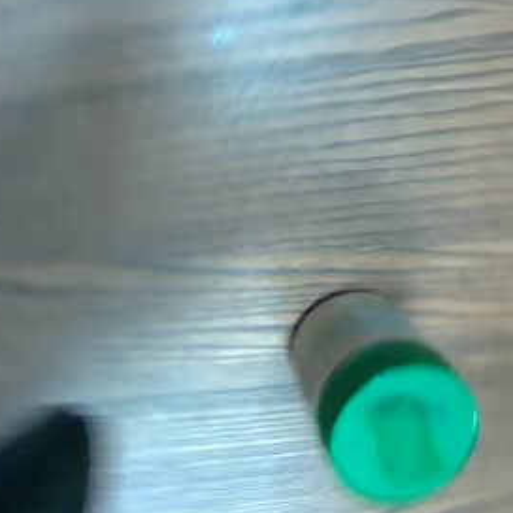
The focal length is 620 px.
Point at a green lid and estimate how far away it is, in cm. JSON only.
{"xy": [406, 423], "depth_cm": 24.8}
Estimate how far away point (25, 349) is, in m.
0.284
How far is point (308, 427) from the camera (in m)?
0.334
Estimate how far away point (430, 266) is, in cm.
32.7
